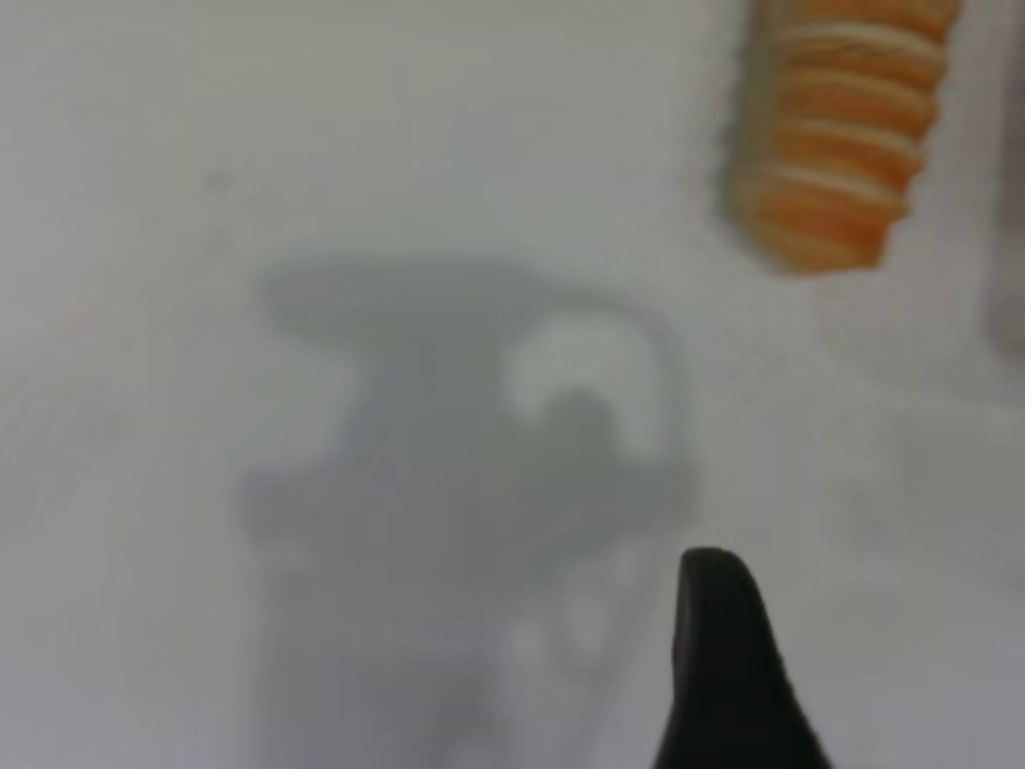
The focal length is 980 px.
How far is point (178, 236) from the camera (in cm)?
34.5
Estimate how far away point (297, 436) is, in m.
0.349
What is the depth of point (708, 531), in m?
0.360
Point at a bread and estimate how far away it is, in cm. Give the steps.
Pixel: (838, 119)
Edge pixels: (742, 116), (919, 141)
Size in pixels = √((919 - 742)² + (141 - 116)²) = 179 px
Physical size ≈ 5.9 cm
Distance = focal length · physical size / size in pixels = 980 · 5.9 / 179 = 32.3 cm
